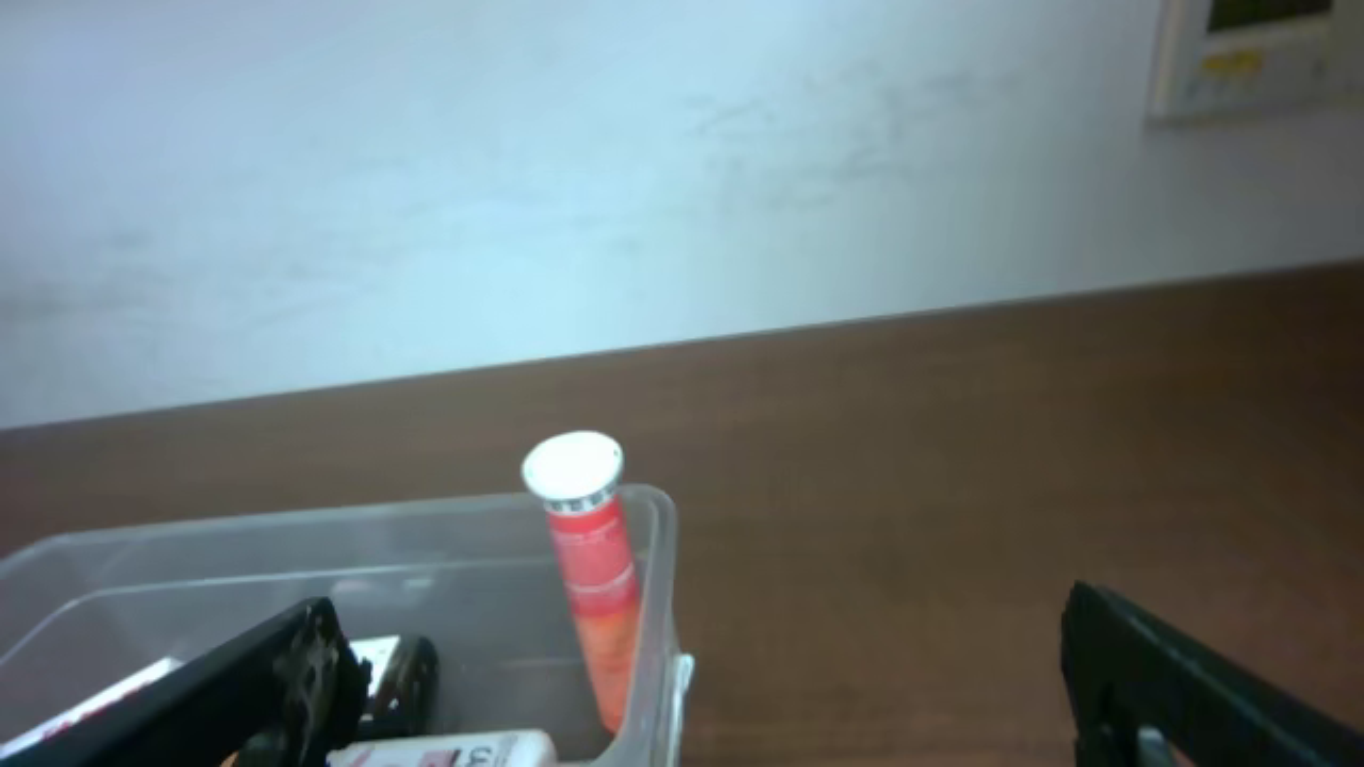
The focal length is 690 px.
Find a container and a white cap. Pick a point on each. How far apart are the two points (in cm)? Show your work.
Container: at (124, 597), depth ~ 34.3 cm
White cap: at (570, 469), depth ~ 23.9 cm
Difference across the image ~ 25.2 cm
Depth difference = 34.3 - 23.9 = 10.4 cm
Total distance = sqrt(difference across the image**2 + depth difference**2) = sqrt(25.2**2 + 10.4**2) = 27.3 cm
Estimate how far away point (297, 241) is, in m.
0.626
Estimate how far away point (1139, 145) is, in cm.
54.8
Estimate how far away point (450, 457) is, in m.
0.532
